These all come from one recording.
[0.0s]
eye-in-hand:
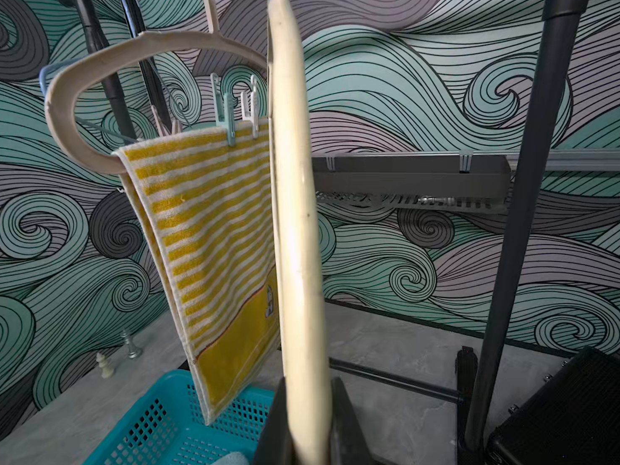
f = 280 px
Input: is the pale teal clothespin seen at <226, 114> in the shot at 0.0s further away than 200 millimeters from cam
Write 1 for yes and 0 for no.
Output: 1
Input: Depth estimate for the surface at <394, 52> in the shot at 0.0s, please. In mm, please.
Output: 551
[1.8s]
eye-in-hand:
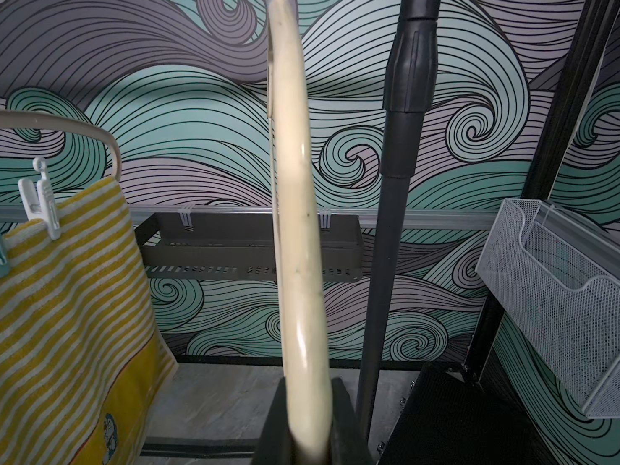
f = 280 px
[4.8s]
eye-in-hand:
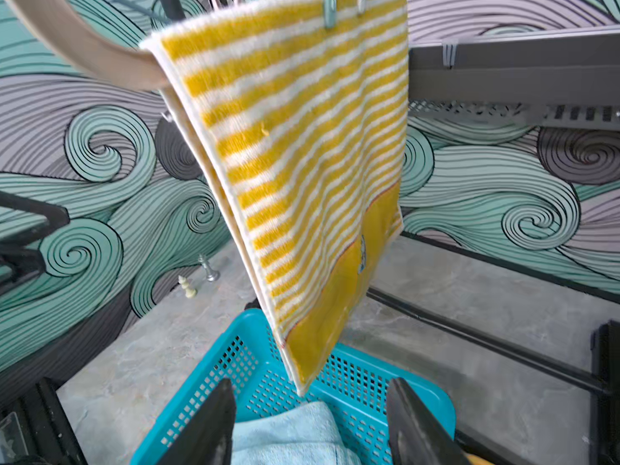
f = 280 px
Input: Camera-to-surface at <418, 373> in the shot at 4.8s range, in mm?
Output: 476
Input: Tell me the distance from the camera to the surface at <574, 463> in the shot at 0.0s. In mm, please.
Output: 385
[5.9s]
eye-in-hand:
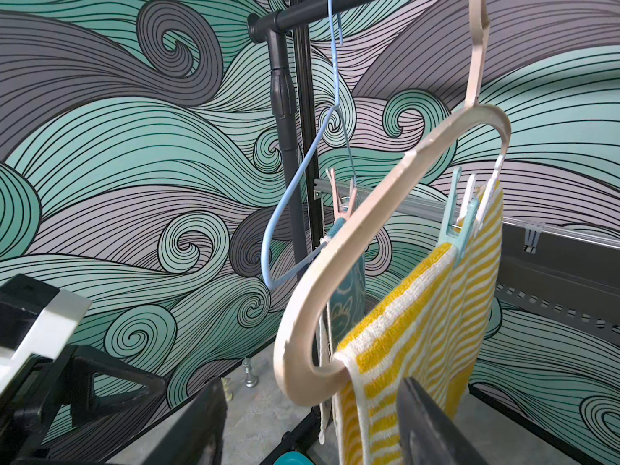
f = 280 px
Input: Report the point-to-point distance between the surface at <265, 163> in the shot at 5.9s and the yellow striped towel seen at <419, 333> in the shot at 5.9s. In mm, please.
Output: 621
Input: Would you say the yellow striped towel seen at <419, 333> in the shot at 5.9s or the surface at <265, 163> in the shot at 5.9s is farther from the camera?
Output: surface at <265, 163> in the shot at 5.9s
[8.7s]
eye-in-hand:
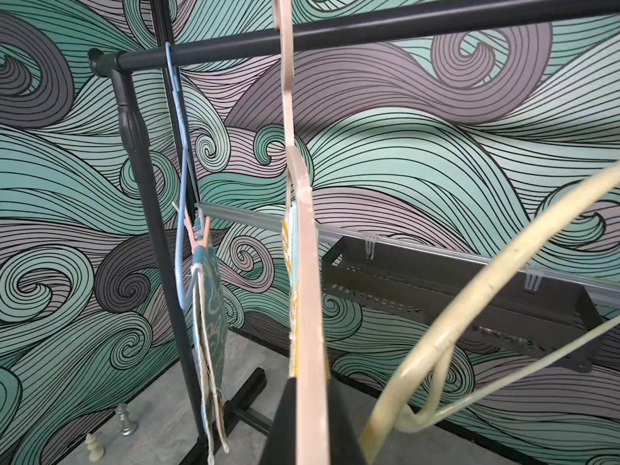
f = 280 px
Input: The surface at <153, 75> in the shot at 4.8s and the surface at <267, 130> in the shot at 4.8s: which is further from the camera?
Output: surface at <267, 130> in the shot at 4.8s
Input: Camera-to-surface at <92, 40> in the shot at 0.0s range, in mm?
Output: 408
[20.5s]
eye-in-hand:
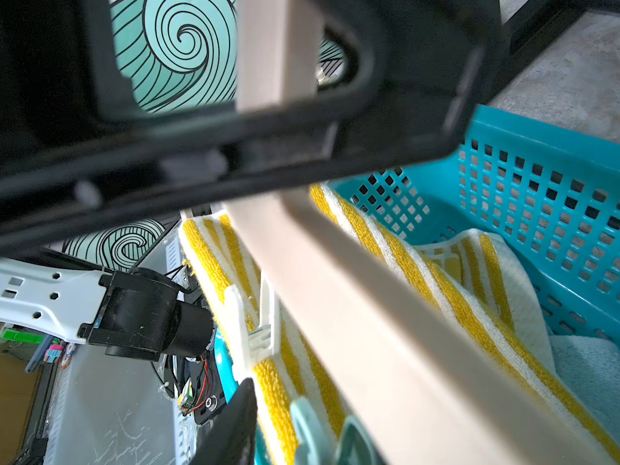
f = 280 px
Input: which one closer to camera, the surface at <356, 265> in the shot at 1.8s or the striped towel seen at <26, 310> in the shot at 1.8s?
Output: striped towel seen at <26, 310> in the shot at 1.8s
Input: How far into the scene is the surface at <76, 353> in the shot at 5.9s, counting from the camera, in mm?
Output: 238
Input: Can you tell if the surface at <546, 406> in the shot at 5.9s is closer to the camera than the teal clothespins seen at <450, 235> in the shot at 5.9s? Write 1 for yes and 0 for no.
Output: 0
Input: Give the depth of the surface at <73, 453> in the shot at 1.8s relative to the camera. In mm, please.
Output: 296
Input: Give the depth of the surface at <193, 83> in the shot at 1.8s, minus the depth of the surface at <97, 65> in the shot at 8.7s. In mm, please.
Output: 148
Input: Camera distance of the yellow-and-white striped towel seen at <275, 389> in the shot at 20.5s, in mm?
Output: 110
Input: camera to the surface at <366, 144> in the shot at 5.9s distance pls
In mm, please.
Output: 686
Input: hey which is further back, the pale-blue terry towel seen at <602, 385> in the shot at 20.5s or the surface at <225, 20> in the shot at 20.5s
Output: surface at <225, 20> in the shot at 20.5s
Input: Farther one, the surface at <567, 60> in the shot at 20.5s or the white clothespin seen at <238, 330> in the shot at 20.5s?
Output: surface at <567, 60> in the shot at 20.5s
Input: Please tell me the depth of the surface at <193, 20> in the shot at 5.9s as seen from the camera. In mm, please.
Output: 535
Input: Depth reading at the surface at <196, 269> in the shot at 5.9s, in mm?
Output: 669
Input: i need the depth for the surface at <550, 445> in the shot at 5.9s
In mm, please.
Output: 551
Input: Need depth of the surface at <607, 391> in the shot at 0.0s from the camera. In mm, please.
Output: 462
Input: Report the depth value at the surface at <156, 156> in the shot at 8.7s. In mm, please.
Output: 728
